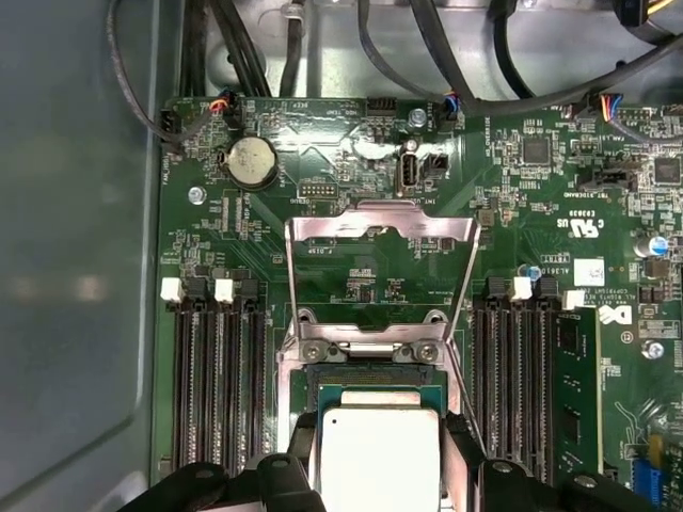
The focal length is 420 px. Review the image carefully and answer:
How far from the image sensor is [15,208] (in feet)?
0.34

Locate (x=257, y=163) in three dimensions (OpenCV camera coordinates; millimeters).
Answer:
(-34, -42, 176)

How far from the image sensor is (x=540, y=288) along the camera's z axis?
0.16 m

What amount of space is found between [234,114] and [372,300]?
9.5 cm

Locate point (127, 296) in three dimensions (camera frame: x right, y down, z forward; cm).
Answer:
(-8.1, 1.2, 16.0)

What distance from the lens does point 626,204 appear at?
0.18 meters

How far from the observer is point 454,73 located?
14.8 cm

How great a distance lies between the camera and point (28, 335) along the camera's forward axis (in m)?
0.11

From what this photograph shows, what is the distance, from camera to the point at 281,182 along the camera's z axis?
182 millimetres

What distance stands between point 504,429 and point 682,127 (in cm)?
15.4

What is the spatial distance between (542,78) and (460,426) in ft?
0.54

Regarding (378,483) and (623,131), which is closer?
(378,483)

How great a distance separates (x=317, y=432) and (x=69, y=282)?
9.3cm

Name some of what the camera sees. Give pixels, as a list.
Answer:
- cpu cover (381, 228)

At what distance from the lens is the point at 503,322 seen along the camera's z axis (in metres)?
0.17

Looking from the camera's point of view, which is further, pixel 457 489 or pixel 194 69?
pixel 194 69

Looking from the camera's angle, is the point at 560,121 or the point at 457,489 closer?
the point at 457,489

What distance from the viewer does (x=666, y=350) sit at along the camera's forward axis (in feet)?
0.59
